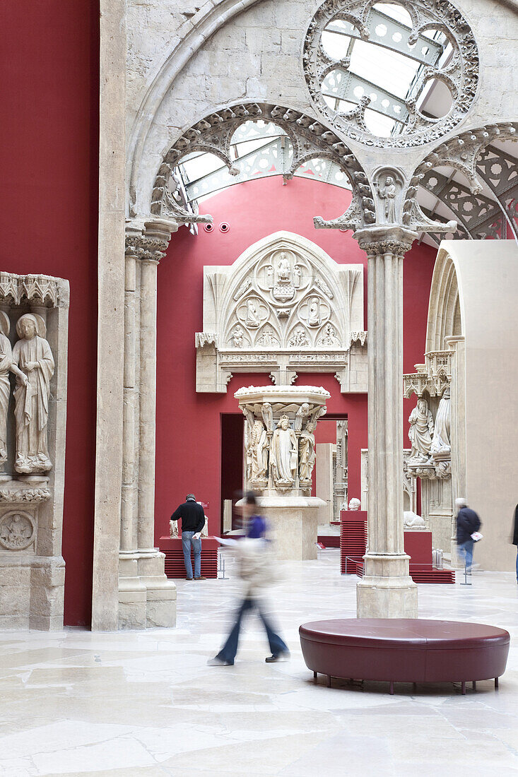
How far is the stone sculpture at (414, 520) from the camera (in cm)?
1460.2
